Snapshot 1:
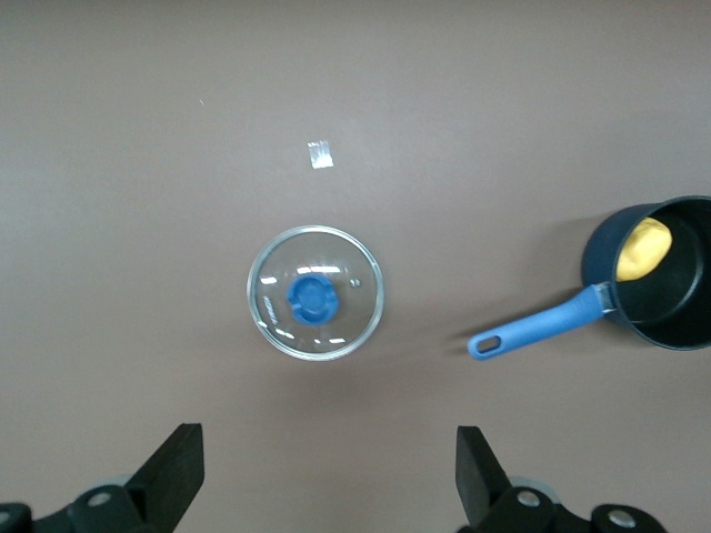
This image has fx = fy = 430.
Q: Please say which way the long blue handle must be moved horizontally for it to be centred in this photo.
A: Left.
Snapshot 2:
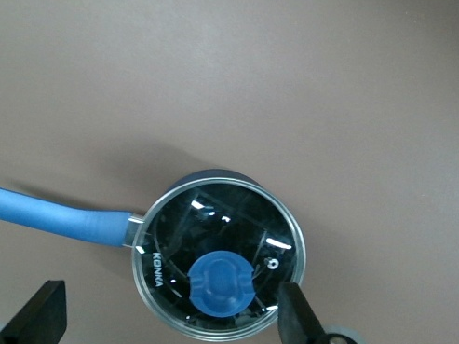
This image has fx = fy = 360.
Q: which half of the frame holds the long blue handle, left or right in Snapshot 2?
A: Left.
